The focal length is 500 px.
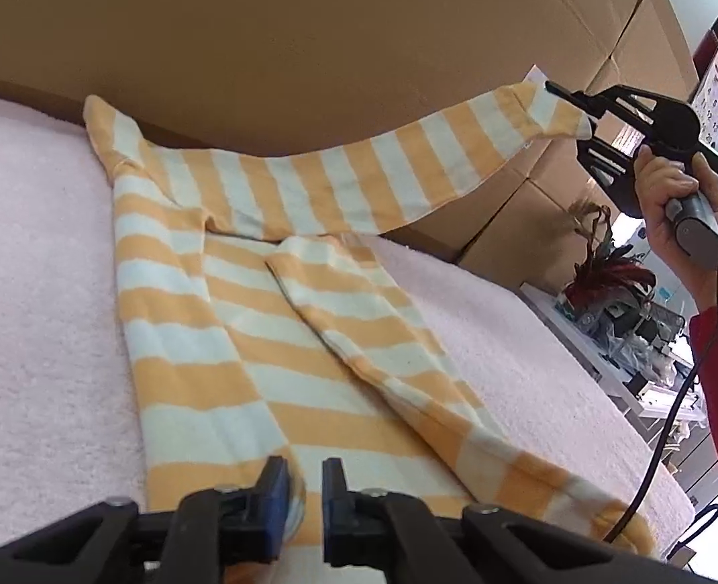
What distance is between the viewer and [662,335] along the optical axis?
0.673 meters

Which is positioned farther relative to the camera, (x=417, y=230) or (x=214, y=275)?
(x=417, y=230)

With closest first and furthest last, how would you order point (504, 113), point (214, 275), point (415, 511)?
point (415, 511)
point (214, 275)
point (504, 113)

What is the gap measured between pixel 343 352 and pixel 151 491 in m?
0.149

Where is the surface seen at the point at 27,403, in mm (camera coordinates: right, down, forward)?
(-115, 36, 143)

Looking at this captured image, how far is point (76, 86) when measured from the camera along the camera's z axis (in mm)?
360

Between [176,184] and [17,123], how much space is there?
0.150 meters

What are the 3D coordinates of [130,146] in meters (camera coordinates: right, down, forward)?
(-0.172, -0.116, 0.344)

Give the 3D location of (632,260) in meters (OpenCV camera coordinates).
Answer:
(0.449, -0.061, 0.735)

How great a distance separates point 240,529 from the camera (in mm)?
87

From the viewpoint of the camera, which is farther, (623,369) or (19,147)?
(623,369)

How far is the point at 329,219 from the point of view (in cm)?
39.3

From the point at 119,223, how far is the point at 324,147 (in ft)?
0.926

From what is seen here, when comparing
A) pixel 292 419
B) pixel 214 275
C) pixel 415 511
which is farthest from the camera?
pixel 214 275

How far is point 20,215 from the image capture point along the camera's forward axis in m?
0.225

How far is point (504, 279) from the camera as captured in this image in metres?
0.762

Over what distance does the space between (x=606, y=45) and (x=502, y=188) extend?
0.252 metres

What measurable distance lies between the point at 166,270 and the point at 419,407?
0.146m

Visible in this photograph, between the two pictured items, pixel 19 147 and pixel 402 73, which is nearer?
pixel 19 147

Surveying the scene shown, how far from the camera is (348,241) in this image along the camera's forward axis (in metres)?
0.407

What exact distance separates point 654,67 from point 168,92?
677 mm

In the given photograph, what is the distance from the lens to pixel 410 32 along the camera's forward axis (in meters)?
0.446

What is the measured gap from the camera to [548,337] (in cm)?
61.2
